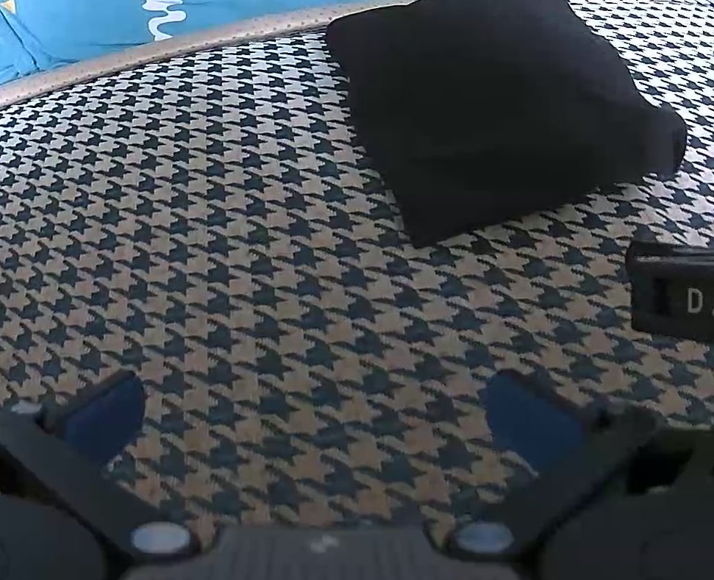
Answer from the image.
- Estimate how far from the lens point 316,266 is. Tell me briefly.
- Its depth is about 0.307 meters.
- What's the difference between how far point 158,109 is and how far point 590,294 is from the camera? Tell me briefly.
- Looks like 0.125 meters.
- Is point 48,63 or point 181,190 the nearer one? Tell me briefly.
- Point 181,190 is closer to the camera.
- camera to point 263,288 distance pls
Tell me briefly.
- It's roughly 0.299 meters from the lens.
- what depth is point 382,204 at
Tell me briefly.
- Around 0.333 meters.
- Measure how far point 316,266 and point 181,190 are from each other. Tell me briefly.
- roughly 0.116 meters
